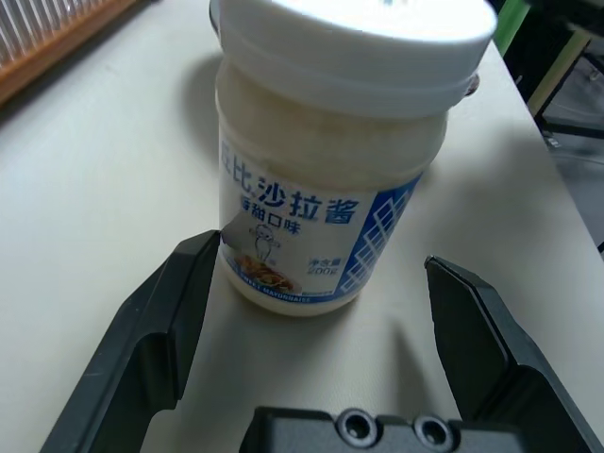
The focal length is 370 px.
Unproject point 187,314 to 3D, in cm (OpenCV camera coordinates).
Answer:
(-2.4, 1.8, 7.8)

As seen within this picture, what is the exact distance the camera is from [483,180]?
20.6 cm

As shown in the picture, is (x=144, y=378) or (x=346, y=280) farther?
(x=346, y=280)

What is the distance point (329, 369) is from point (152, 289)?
0.066 meters

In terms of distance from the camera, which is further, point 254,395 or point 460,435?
point 254,395

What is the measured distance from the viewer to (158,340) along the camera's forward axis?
0.223ft

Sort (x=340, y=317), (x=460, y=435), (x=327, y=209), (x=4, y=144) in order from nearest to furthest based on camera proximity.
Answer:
1. (x=460, y=435)
2. (x=327, y=209)
3. (x=340, y=317)
4. (x=4, y=144)

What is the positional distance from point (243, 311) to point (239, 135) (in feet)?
0.223

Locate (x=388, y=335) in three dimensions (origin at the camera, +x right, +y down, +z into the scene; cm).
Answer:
(3.0, 3.7, 12.7)

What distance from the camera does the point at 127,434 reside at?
0.212ft

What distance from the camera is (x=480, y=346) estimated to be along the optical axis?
0.081m

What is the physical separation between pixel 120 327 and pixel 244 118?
0.152 ft

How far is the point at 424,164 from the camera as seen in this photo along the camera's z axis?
0.081 metres

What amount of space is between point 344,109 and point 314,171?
16 mm

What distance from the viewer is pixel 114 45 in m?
0.247

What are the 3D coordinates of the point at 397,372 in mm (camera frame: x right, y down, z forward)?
(31, 46, 118)

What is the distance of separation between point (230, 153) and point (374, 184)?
34mm

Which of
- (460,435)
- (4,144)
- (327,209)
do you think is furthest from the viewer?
(4,144)

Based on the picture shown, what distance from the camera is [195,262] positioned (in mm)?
83

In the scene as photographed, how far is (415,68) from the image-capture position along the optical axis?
61 mm

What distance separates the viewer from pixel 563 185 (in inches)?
8.28

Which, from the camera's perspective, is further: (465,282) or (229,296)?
(229,296)

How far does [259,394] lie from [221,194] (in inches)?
2.35
